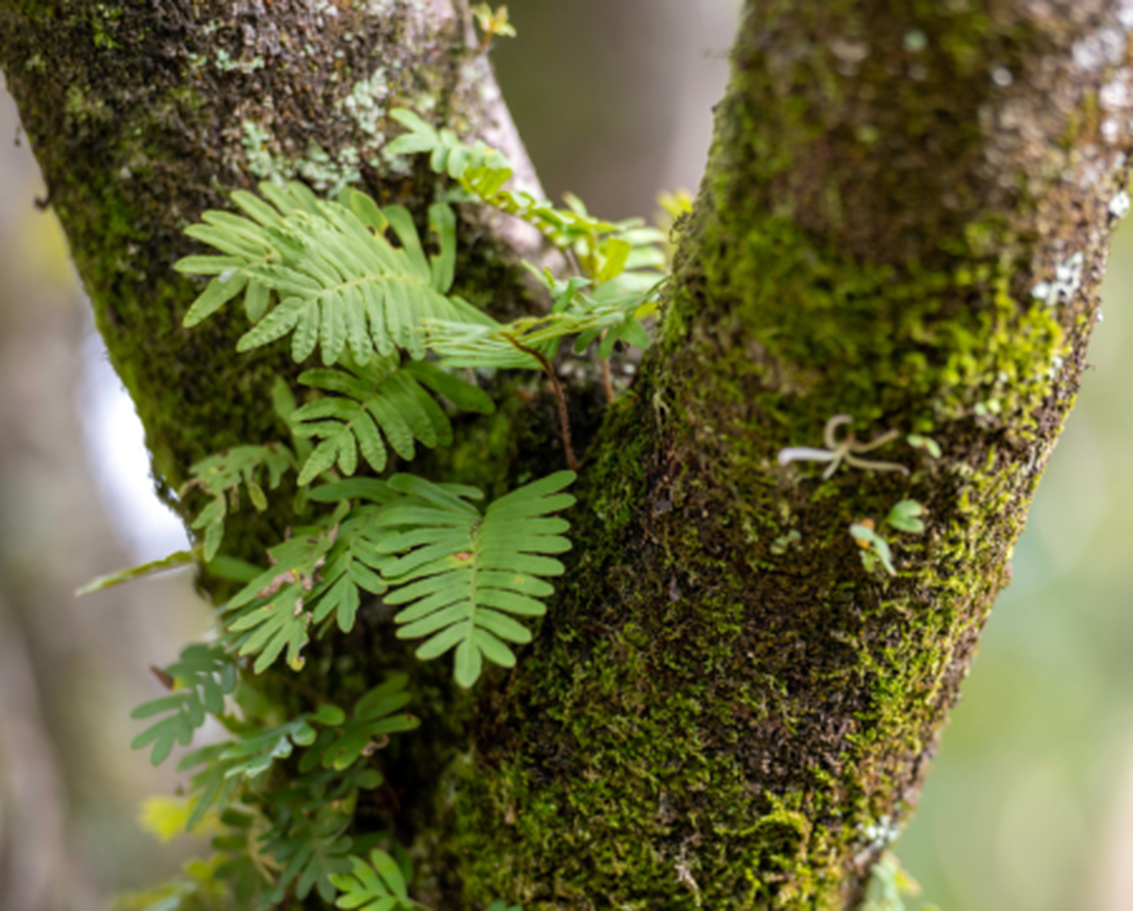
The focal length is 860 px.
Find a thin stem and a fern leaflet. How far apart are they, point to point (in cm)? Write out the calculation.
Thin stem: pixel (557, 398), depth ~ 22.7 cm
Fern leaflet: pixel (333, 275), depth ~ 20.1 cm
Difference in the image plane ~ 5.9 cm
Depth difference = 22.7 - 20.1 = 2.6 cm
Distance = sqrt(difference in the image plane**2 + depth difference**2) = sqrt(5.9**2 + 2.6**2) = 6.4 cm
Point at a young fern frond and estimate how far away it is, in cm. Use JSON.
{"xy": [537, 212], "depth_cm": 23.8}
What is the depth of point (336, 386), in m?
0.209
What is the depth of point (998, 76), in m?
0.141
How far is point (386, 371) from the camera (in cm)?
21.5
